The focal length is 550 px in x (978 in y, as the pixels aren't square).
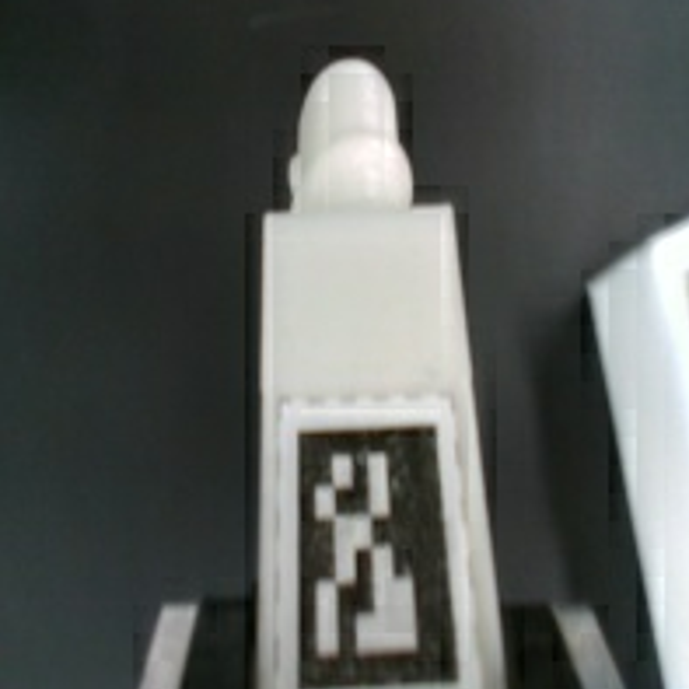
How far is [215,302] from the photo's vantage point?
16.2 cm

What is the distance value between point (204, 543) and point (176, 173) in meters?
0.06

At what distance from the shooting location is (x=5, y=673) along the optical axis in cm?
15.2

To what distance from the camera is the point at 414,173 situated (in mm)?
171

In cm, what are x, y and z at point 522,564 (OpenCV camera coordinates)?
(5.2, 3.7, 16.4)

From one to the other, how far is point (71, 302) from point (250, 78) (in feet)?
0.21

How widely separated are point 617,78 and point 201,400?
0.14 metres

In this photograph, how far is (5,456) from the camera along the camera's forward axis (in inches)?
6.14

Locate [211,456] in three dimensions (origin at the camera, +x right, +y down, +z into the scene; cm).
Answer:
(-3.9, 1.8, 16.0)

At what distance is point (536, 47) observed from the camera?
177mm

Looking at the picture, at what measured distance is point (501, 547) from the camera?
16.4 centimetres

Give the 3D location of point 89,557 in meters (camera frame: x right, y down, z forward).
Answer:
(-0.072, 0.034, 0.156)

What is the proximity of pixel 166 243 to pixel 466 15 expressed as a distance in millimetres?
102

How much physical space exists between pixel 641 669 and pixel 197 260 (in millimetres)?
146

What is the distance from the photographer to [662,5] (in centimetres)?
18.0

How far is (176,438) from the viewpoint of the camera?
0.16 metres

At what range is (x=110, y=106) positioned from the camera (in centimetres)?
16.4

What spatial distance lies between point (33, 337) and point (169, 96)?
0.06m
